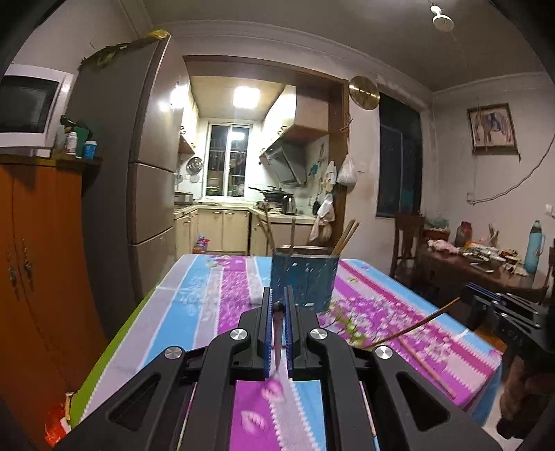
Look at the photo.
Q1. For this image, is the camera closer to the spot at (x=410, y=268) or not, when compared with the spot at (x=278, y=172)? (yes/no)
A1. Yes

Q2. Can you estimate how far the spot at (x=152, y=306) is from the spot at (x=288, y=231)?
A2. roughly 1.578 m

Q3. How far is the spot at (x=143, y=239) from where the picture was taken?
A3. The depth is 0.836 m.

Q4. Give the 3D distance separating the spot at (x=158, y=136) and the spot at (x=347, y=264).
A4. approx 1.073 m

Q5. The spot at (x=158, y=136) is how far from the camera?
A5. It's about 0.852 m away.

Q6. Using depth, how far is the spot at (x=143, y=239) from the spot at (x=278, y=172)?
A6. approx 2.390 m

